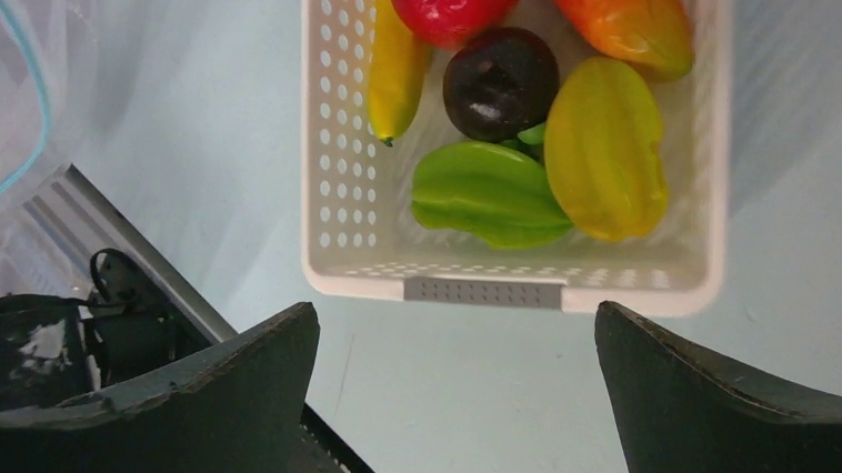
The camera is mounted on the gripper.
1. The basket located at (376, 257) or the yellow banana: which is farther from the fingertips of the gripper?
The yellow banana.
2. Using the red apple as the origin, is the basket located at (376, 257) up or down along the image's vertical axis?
Down.
